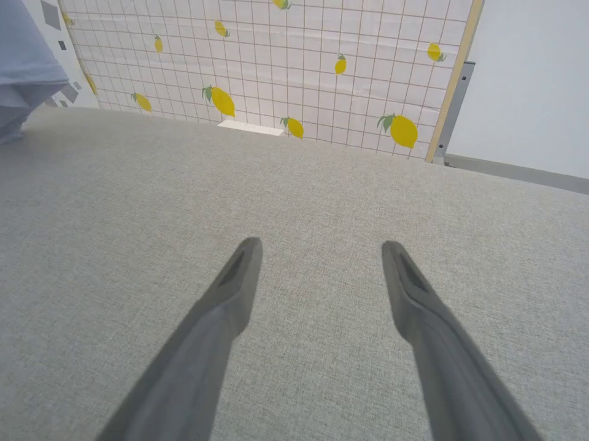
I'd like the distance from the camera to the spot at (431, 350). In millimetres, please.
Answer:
Roughly 68 millimetres.
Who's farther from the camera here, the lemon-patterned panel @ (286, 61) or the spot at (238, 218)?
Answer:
The lemon-patterned panel @ (286, 61).
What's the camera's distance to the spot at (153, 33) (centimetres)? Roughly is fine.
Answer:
Roughly 95 centimetres.
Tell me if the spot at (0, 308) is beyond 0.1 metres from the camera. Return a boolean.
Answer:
True
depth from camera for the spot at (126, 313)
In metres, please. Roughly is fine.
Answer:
Roughly 0.22 metres.
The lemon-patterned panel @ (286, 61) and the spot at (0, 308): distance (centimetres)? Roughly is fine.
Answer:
Roughly 84 centimetres.
